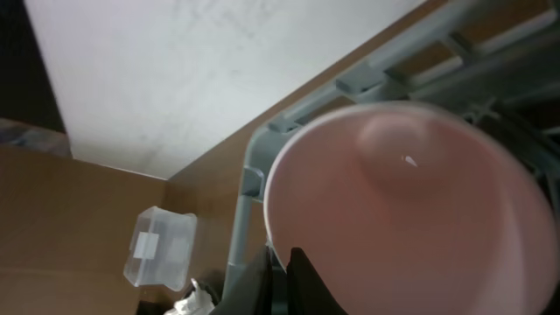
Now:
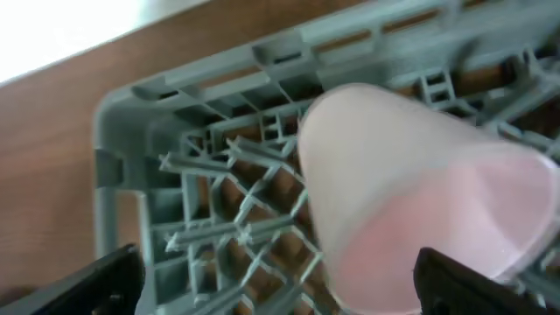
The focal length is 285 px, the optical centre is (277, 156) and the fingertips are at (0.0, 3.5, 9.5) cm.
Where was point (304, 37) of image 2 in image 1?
[370, 62]
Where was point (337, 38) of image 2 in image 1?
[404, 57]
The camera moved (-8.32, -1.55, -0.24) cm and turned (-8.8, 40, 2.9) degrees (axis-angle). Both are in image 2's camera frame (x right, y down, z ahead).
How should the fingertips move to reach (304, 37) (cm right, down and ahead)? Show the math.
Match in image 1: (370, 62)
Lens distortion: small
Without the rotation = (370, 62) rotated by (8.8, -40, -2.9) degrees = (154, 5)
Parallax in x = 154 - 304 = -150 px
Pixels from centre = 154 - 277 = -123 px
Depth = (focal length * move right - pixels from centre * move ahead) / parallax = (285 * (-8.32) - (-123) * (-0.24)) / (-150) = (-2371.2 - 29.52) / (-150) = -2400.72 / (-150) = 16.0 cm
Right of the camera = (x - centre x) * depth / focal length = (304 - 277) * 16.0 / 285 = 1.5 cm
Down from the camera = (y - centre y) * depth / focal length = (37 - 156) * 16.0 / 285 = -6.7 cm
From the fingertips = (right, down, depth) - fingertips = (1.5, -6.7, 16.0) - (0.0, 3.5, 9.5) = (1.5, -10.2, 6.5) cm
Is that point where the fingertips would close? no
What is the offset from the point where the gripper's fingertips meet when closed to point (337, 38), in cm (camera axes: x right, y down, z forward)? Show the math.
Match in image 1: (404, 57)
Lens distortion: small
Without the rotation = (404, 57) rotated by (8.8, -40, -2.9) degrees = (190, 8)
Parallax in x = 190 - 337 = -147 px
Pixels from centre = 190 - 277 = -87 px
Depth = (focal length * move right - pixels from centre * move ahead) / parallax = (285 * (-8.32) - (-87) * (-0.24)) / (-147) = (-2371.2 - 20.88) / (-147) = -2392.08 / (-147) = 16.3 cm
Right of the camera = (x - centre x) * depth / focal length = (337 - 277) * 16.3 / 285 = 3.4 cm
Down from the camera = (y - centre y) * depth / focal length = (38 - 156) * 16.3 / 285 = -6.7 cm
From the fingertips = (right, down, depth) - fingertips = (3.4, -6.7, 16.3) - (0.0, 3.5, 9.5) = (3.4, -10.2, 6.8) cm
Is that point where the fingertips would close? no
